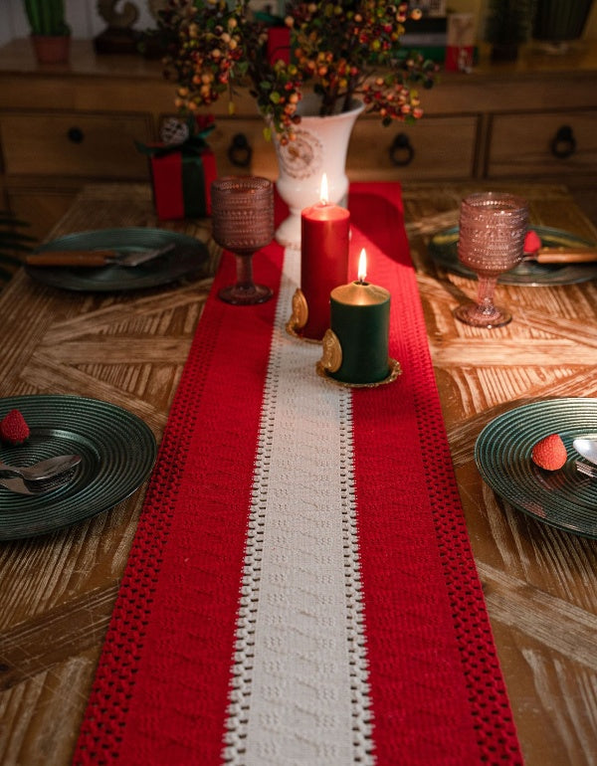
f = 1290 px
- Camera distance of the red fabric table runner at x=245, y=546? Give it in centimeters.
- 132 centimeters
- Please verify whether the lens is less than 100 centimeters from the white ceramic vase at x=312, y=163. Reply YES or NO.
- NO
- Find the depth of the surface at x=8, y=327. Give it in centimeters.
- 171 centimeters
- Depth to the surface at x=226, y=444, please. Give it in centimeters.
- 146 centimeters
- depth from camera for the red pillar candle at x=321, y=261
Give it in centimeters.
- 165 centimeters
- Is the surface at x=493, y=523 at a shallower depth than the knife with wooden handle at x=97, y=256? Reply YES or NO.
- YES
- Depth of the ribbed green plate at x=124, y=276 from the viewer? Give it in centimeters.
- 184 centimeters
